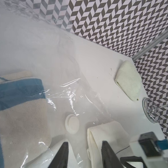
how far from the blue-and-cream towel @ 3,109 are the gripper tips right now
Measure in mm.
193
